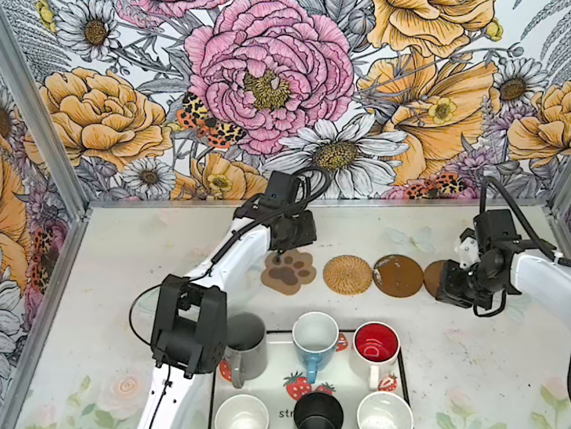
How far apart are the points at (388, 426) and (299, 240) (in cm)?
38.9
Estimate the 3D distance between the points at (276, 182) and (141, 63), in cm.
38.3
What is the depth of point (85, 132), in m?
1.13
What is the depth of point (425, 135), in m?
1.15
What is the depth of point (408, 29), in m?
0.96
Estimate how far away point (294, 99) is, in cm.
107.1
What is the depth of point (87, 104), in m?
1.08
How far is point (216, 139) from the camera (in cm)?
114.5
